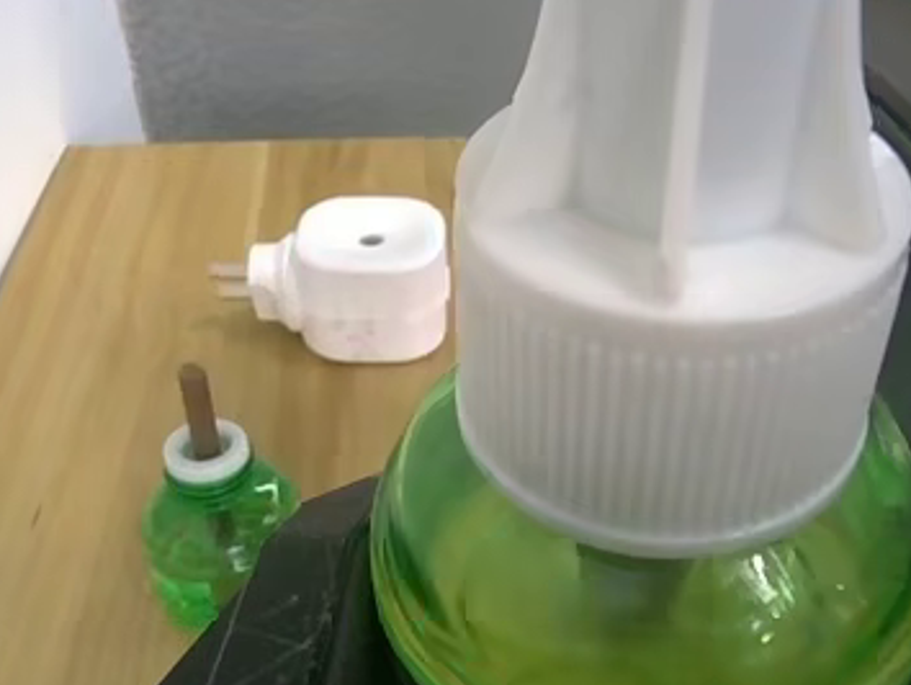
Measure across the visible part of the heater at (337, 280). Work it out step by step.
Physical size ≈ 6.1 cm
Edges: (337, 197), (337, 361)
Size in pixels = 361 - 197 = 164 px
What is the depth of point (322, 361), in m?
0.357
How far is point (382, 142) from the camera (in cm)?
51.1
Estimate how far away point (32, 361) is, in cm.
35.3
